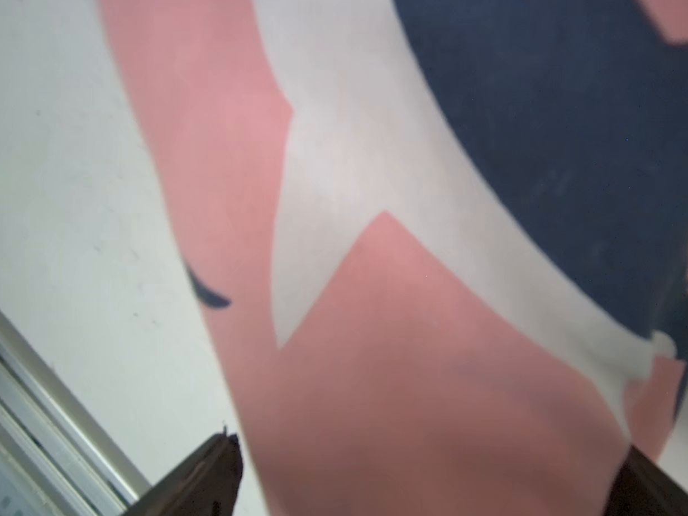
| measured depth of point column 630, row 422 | 94 millimeters. |
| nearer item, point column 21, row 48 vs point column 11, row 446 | Point column 21, row 48. |
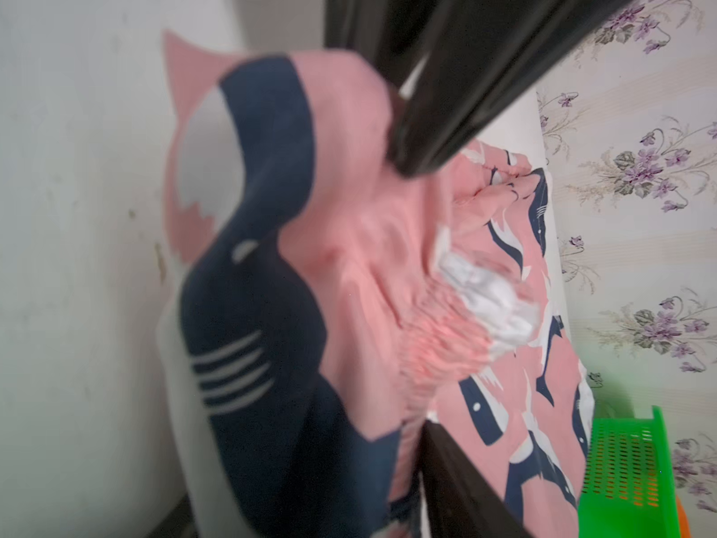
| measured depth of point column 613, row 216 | 504 millimeters. |
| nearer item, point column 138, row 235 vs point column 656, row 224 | Point column 138, row 235. |
